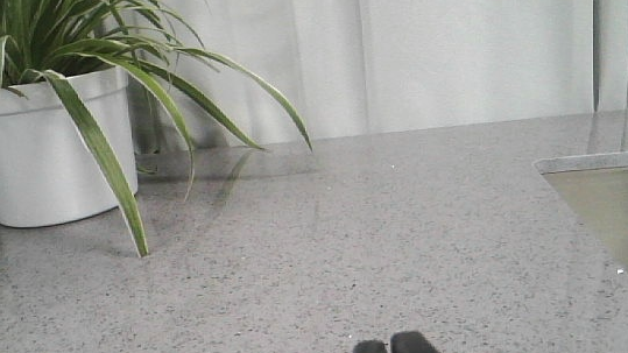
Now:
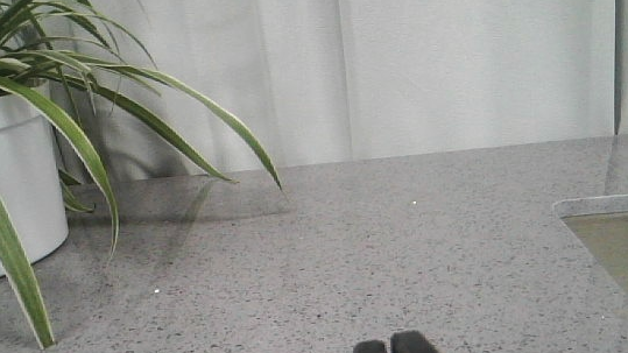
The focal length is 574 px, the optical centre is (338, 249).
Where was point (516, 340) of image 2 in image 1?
[493, 248]
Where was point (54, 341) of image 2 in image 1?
[148, 253]
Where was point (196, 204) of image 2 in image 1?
[238, 166]
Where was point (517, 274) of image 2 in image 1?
[499, 209]
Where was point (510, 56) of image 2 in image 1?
[504, 44]
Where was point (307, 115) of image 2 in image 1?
[330, 95]
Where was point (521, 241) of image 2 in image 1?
[505, 189]
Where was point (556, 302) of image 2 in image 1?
[526, 226]
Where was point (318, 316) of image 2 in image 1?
[345, 236]
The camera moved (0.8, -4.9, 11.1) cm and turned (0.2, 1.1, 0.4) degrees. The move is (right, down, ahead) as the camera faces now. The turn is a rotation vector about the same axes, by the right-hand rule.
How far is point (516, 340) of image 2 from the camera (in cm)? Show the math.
Match in image 1: (493, 248)
Lens distortion: small
Without the rotation = (493, 248) rotated by (-0.2, -1.1, -0.4) degrees = (481, 249)
Shift in y = 249 - 340 = -91 px
Pixels from centre = 249 - 249 = 0 px
Depth = (focal length × move down - pixels from centre × move ahead) / shift = (574 × (-4.9) - 0 × 11.1) / (-91) = (-2812.6 - 0) / (-91) = -2812.6 / (-91) = 30.9 cm
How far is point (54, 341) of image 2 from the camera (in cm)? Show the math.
Match in image 1: (148, 253)
Lens distortion: small
Without the rotation = (148, 253) rotated by (-0.2, -1.1, -0.4) degrees = (136, 256)
Shift in y = 256 - 341 = -85 px
Pixels from centre = 256 - 249 = 7 px
Depth = (focal length × move down - pixels from centre × move ahead) / shift = (574 × (-4.9) - 7 × 11.1) / (-85) = (-2812.6 - 77.7) / (-85) = -2890.3 / (-85) = 34.0 cm
